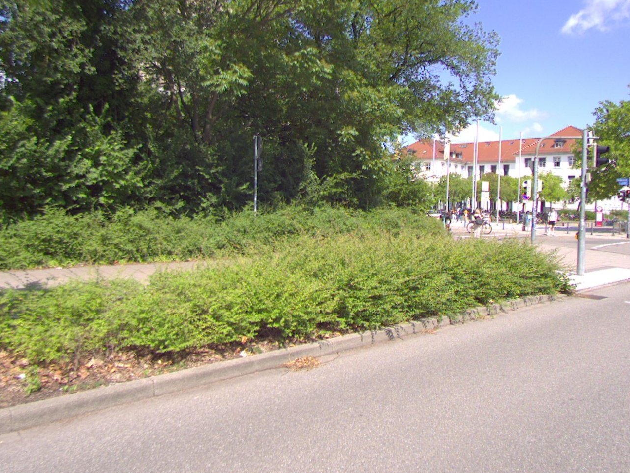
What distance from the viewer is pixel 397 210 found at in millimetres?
18109

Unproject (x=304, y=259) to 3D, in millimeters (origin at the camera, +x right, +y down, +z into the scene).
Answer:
(-128, 274, 6025)

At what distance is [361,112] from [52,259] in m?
10.6

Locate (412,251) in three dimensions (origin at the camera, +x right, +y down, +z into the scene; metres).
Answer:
(1.45, 0.20, 7.43)

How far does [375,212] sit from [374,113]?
3.12 meters

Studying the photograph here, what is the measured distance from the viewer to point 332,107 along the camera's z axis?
16142 millimetres

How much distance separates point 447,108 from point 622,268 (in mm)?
15391

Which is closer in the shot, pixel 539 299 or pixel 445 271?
pixel 445 271

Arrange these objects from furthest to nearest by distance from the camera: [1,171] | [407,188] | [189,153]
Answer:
1. [407,188]
2. [189,153]
3. [1,171]

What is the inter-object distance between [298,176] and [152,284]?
10262mm

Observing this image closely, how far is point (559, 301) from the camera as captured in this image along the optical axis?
8.63 metres

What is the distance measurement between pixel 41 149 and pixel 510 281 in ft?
32.2

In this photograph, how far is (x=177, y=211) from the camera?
1289 cm

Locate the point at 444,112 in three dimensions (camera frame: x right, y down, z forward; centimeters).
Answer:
(682, -626, 2570)

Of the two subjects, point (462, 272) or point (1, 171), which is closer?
point (462, 272)

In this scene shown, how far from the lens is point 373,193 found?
18.1 meters

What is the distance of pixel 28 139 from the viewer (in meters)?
10.7

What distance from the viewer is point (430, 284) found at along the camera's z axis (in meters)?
6.54

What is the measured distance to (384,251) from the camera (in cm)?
694

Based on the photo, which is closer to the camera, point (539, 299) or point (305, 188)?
point (539, 299)

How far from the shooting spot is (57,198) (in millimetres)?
10306

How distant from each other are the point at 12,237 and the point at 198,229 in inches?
165

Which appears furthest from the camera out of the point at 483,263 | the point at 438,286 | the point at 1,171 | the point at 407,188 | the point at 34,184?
the point at 407,188
